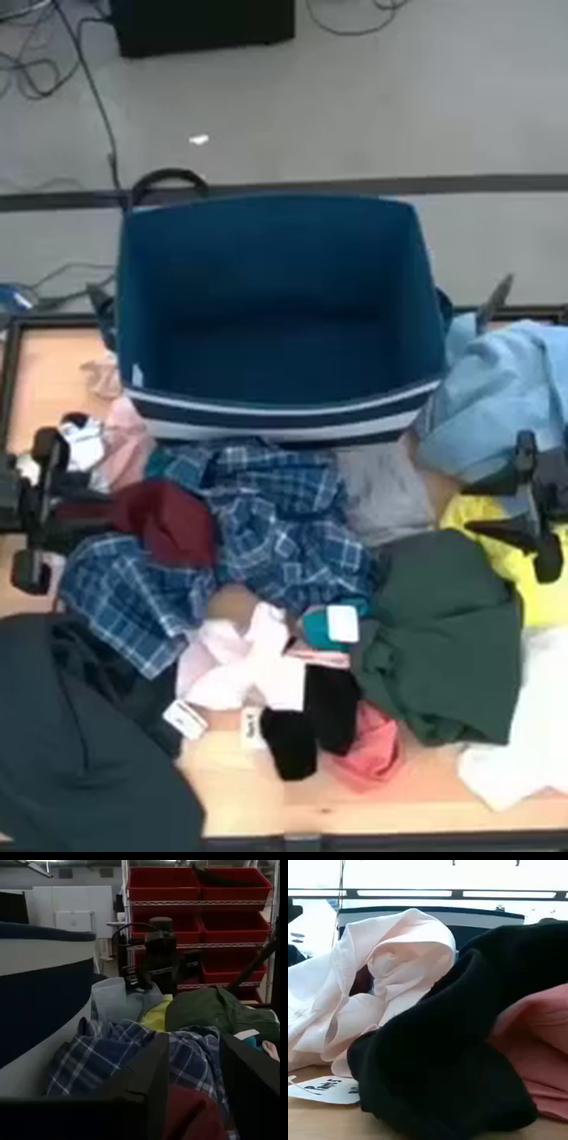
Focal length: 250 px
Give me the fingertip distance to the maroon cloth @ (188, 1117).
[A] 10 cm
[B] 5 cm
[A]
